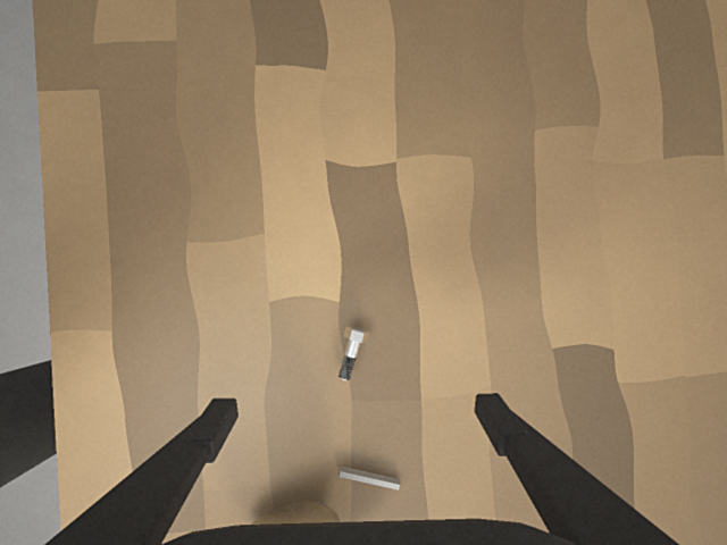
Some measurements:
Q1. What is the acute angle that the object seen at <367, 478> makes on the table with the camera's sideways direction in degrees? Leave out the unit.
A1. 15

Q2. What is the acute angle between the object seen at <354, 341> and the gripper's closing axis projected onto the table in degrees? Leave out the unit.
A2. 73

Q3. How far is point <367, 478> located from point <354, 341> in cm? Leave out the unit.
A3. 10.5

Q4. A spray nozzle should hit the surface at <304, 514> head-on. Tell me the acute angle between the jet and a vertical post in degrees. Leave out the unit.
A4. 90

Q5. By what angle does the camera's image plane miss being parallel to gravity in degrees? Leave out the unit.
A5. 86

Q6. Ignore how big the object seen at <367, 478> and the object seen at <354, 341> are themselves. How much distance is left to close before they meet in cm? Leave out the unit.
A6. 6.7

